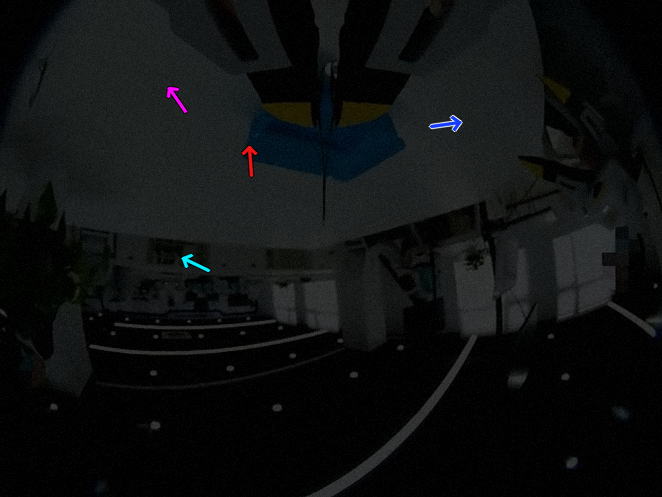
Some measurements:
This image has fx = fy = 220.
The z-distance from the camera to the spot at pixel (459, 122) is 0.9 ft.
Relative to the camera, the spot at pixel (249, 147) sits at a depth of 0.8 ft.
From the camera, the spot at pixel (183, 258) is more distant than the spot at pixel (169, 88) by 10.9 ft.
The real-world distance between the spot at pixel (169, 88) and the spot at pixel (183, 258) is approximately 13.9 ft.
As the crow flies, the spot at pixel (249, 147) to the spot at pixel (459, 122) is 1.0 ft.
